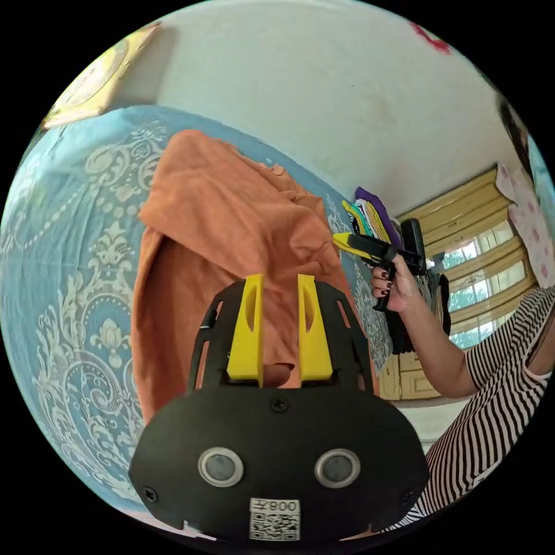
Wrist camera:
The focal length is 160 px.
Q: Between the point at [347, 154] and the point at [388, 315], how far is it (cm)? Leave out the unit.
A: 99.2
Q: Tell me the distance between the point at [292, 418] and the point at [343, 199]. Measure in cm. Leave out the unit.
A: 128.5
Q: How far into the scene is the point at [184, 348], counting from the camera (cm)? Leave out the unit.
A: 20.5
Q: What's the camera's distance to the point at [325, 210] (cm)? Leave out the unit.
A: 73.2
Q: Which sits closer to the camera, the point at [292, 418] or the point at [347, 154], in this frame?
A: point at [292, 418]
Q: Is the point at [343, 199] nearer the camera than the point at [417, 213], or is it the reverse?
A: point at [343, 199]
